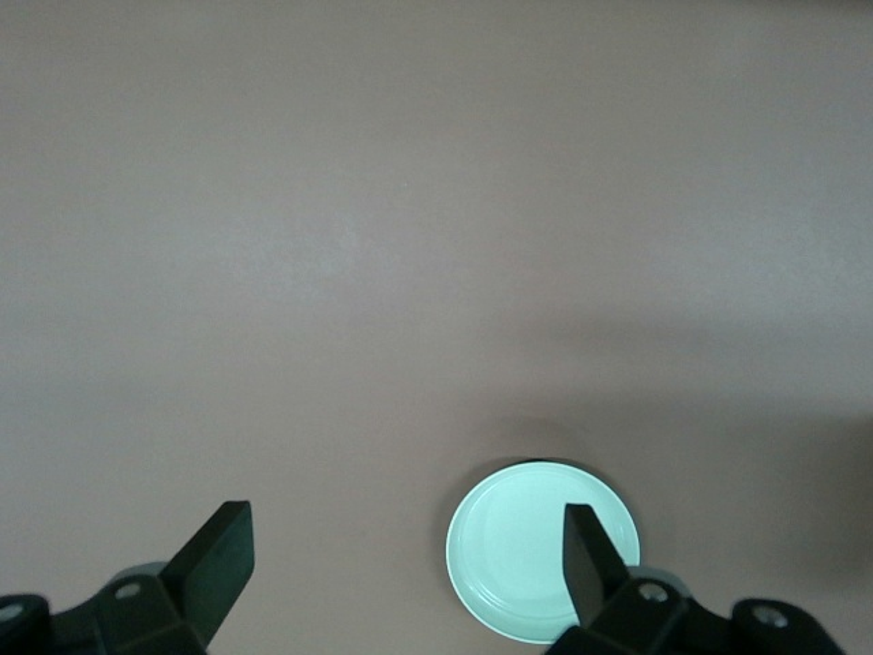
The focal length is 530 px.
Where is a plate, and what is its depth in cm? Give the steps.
Pixel: (505, 545)
Opposite edges: (471, 611), (601, 481)
Span in the image = √((601 − 471)² + (611 − 481)²) = 184 px
True span ≈ 18.7 cm
Distance from the camera = focal length × true span ÷ span in the image = 530 × 18.7 ÷ 184 = 53.9 cm
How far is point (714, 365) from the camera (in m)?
0.523
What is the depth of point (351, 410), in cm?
54.3
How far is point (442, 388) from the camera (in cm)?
53.7
